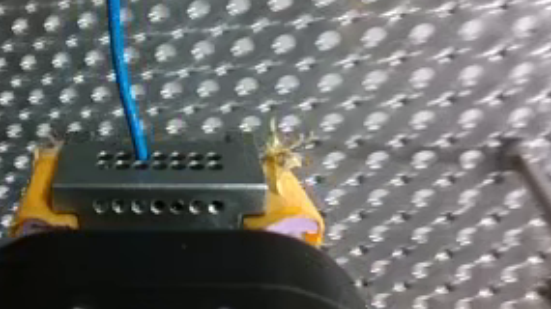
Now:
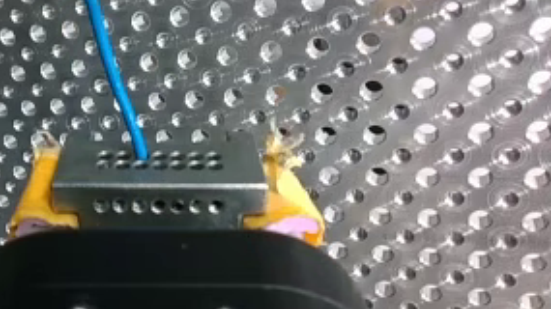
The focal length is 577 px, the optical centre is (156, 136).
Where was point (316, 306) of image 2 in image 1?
on the gripper
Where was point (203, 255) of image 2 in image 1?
on the gripper
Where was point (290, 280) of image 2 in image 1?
on the gripper
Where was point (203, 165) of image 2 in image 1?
on the gripper
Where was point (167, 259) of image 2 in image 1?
on the gripper
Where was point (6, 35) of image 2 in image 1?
out of view
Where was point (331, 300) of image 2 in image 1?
on the gripper
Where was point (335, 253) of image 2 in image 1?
out of view
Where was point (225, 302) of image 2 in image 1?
on the gripper
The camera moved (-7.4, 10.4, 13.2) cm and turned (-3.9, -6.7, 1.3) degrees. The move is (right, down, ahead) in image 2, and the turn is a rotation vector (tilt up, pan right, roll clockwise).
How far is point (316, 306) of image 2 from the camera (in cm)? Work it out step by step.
Same point in image 1: it moves with the camera, so can't triangulate
Depth by eye ≈ 7.5 cm
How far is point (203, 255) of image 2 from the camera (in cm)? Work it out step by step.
Same point in image 1: it moves with the camera, so can't triangulate
Depth by eye ≈ 8.3 cm
